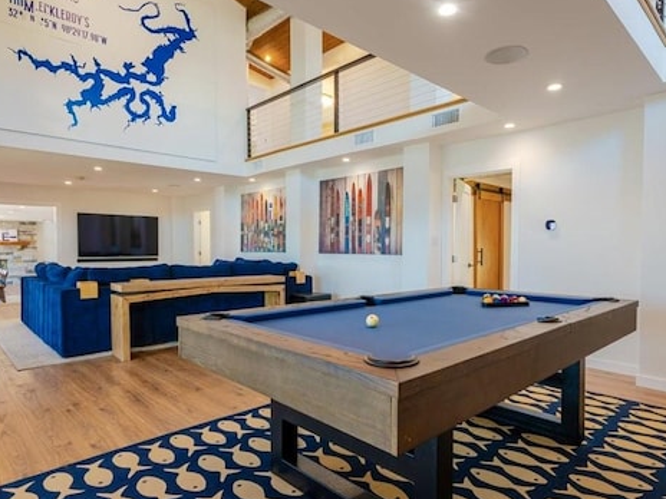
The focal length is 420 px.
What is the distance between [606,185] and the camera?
4116 mm

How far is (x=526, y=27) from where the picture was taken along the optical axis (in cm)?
253

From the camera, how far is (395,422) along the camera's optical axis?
1.08m

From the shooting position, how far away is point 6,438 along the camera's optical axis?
2778 millimetres

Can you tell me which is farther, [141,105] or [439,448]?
[141,105]

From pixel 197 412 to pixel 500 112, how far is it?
3.83 meters

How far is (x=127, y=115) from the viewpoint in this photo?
6.75 metres

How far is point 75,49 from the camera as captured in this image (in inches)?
249

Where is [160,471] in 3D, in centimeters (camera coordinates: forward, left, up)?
(232, 95, -122)

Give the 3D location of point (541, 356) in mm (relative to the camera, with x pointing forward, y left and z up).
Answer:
(1692, -863, -442)

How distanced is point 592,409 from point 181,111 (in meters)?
7.19

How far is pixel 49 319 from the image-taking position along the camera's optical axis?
511cm

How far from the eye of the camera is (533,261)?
4.66m

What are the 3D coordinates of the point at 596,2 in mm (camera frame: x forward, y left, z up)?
(2258, -1424, 1333)

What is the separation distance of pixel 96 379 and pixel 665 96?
5669mm

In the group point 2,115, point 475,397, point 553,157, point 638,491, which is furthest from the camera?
point 2,115

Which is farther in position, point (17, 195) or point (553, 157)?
point (17, 195)

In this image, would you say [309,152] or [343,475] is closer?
[343,475]

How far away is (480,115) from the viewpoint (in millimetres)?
4475

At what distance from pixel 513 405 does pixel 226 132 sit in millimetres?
6794

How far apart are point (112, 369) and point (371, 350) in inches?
146

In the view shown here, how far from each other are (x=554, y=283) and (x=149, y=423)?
13.4 ft

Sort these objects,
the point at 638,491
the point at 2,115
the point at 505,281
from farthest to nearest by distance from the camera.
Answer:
1. the point at 505,281
2. the point at 2,115
3. the point at 638,491
